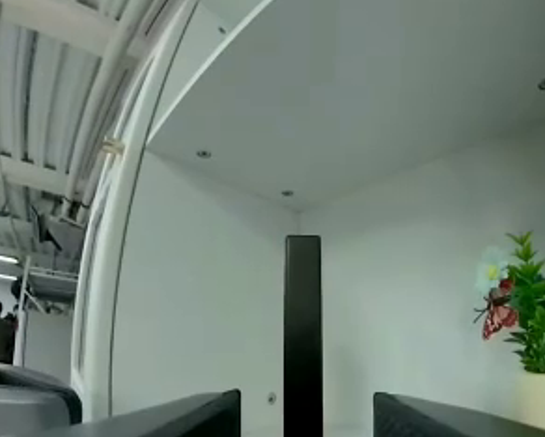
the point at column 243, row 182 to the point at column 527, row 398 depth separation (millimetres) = 251
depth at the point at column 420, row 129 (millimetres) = 252
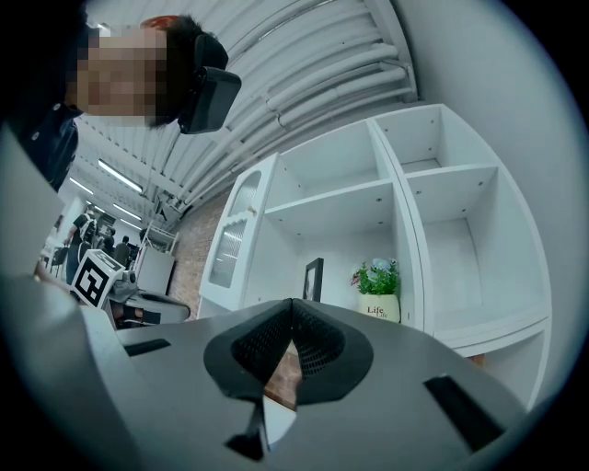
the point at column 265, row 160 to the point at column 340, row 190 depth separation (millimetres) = 289
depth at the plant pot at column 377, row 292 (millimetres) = 305
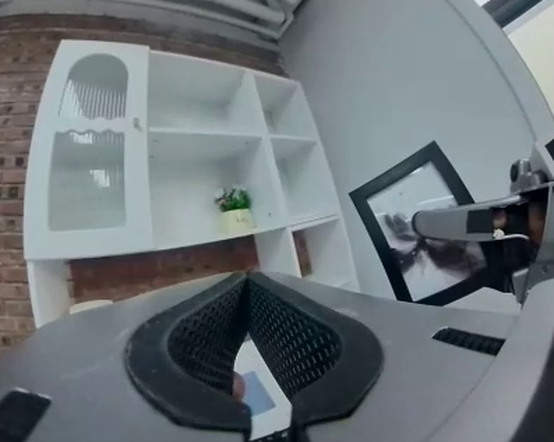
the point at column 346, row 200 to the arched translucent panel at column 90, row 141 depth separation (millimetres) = 872
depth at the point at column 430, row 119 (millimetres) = 795
